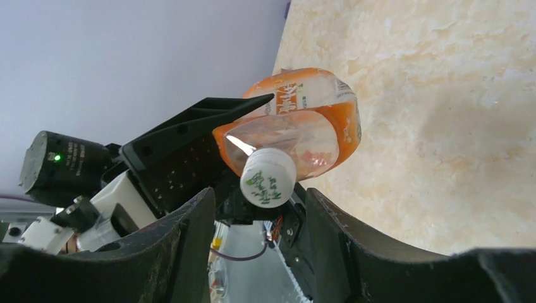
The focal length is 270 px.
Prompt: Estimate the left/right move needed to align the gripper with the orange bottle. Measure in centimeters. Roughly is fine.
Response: 2 centimeters to the right

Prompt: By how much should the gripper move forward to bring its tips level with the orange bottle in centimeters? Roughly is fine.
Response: Approx. 4 centimeters

